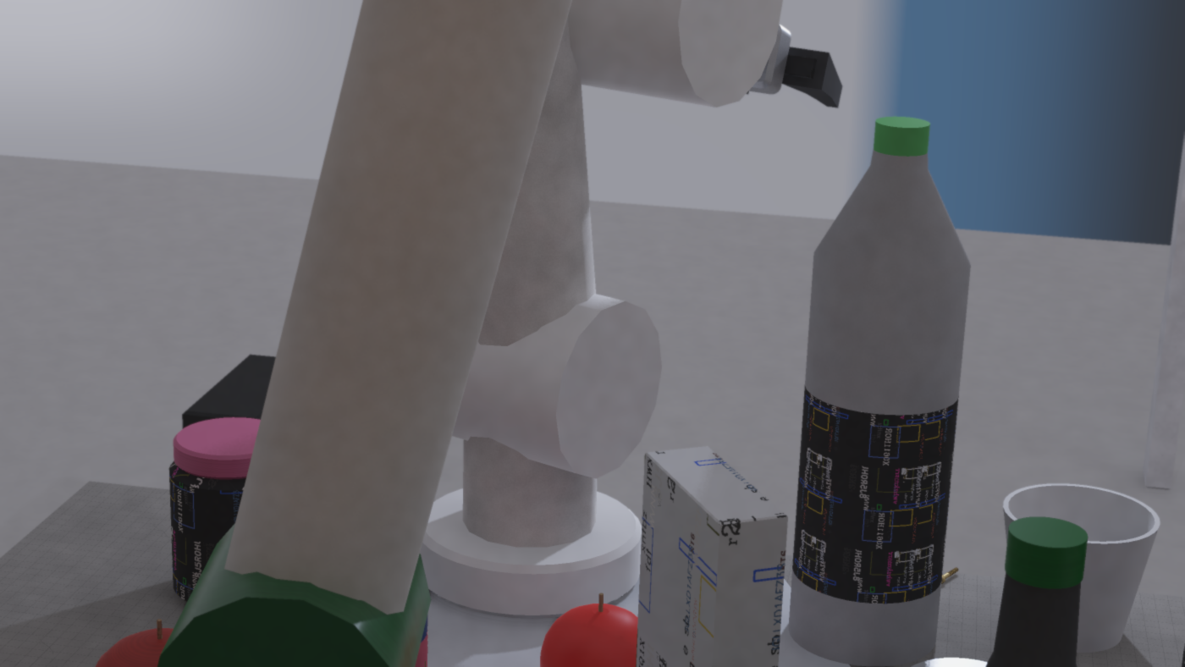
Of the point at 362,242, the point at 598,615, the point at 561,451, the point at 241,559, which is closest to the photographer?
the point at 362,242

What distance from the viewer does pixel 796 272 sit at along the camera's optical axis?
5054 mm

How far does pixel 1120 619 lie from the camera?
3.914 ft

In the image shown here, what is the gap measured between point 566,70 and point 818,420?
0.243 metres

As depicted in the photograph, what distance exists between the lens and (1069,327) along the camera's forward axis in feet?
15.390

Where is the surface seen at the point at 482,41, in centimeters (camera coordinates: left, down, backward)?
(4.1, -10.9, -75.1)

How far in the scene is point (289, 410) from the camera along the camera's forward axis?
807mm

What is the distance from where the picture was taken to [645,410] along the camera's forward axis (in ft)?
4.068

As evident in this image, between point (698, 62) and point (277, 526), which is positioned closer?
point (277, 526)

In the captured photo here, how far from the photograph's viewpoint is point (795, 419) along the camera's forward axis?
4.037 m

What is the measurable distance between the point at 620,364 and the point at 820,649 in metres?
0.205

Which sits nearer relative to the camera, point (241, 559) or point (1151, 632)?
point (241, 559)

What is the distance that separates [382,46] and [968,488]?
10.095ft

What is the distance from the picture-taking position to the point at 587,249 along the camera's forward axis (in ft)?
3.900

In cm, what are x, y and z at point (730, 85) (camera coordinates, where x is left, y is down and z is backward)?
(-7.8, -13.9, -113.4)

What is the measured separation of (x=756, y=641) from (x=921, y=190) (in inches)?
11.77

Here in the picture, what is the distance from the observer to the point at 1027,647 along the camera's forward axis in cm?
77.7

